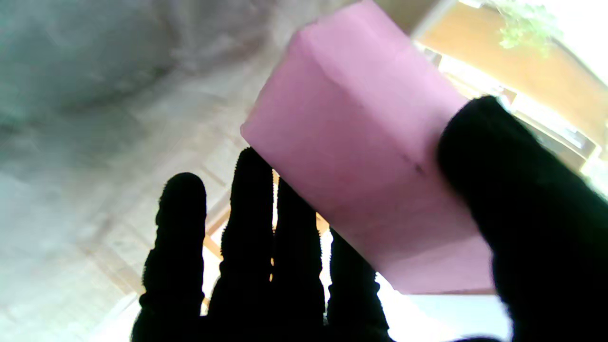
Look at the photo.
1. Let me check the distance from the point at 154,43 to the point at 392,258. Give it in cm. Write numbers in words.
Ten centimetres
2. Work out how far the point at 516,50 is from the point at 562,60. Give it in cm. Write numbers in words.
Eight centimetres
3. Depth estimate for the point at 347,149, please. Give it in cm. Write numbers in words.
Eight centimetres
4. Of the point at 154,43 and the point at 562,60, which has the smaller depth?
The point at 154,43
5. Depth estimate for the point at 152,50, please. Give it in cm. Write numbers in words.
Seven centimetres
6. What's the camera's distance to the point at 355,97, in cm? Write numbers in words.
Seven centimetres
7. What depth would a depth sensor at the camera report for the point at 392,258, in cm? Write numbers in words.
Ten centimetres
